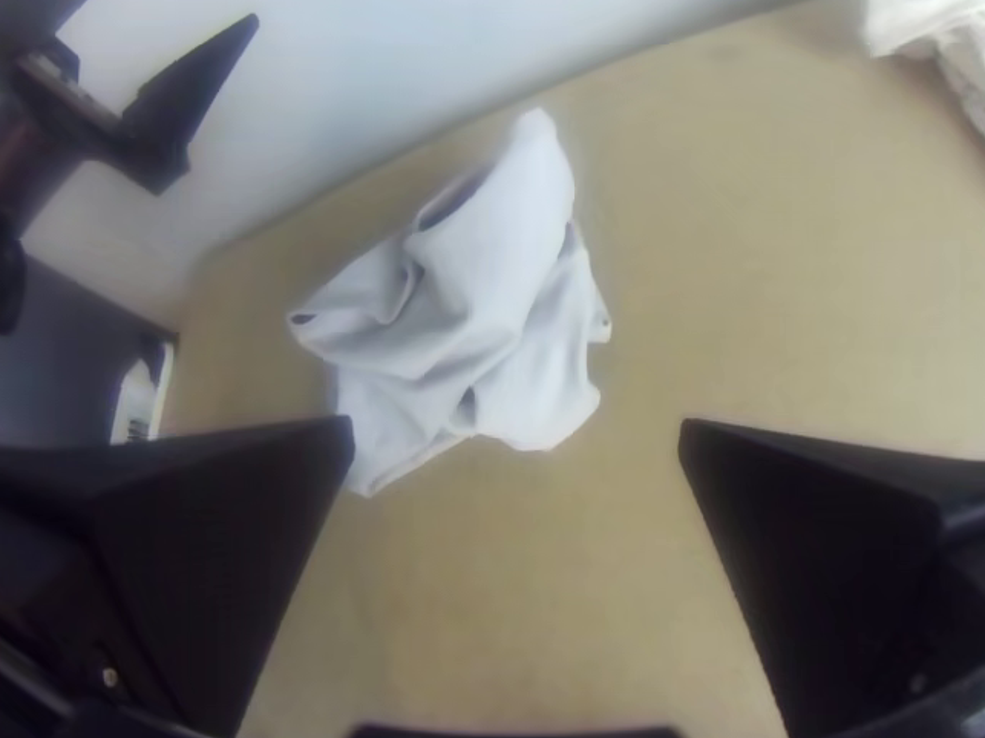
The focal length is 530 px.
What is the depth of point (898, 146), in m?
0.28
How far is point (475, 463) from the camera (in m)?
0.36
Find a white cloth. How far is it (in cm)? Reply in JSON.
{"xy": [455, 320], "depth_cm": 29.3}
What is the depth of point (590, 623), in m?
0.26
